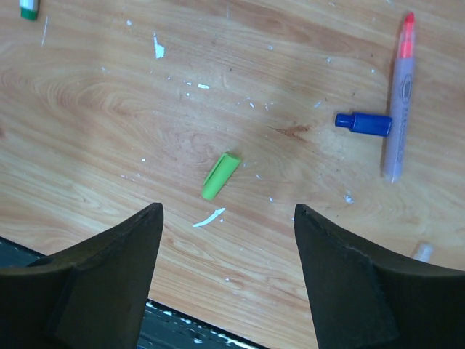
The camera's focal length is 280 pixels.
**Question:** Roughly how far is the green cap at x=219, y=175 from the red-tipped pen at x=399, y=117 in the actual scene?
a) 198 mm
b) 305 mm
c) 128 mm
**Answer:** c

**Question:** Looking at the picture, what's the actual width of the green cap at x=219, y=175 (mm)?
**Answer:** 15 mm

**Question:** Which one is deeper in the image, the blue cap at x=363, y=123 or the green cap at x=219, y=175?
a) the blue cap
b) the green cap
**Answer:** b

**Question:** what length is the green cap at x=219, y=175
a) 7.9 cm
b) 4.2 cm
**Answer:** b

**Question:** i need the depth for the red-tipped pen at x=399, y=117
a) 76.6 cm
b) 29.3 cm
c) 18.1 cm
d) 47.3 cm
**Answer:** c

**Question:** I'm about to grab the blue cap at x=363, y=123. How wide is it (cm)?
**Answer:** 1.3 cm

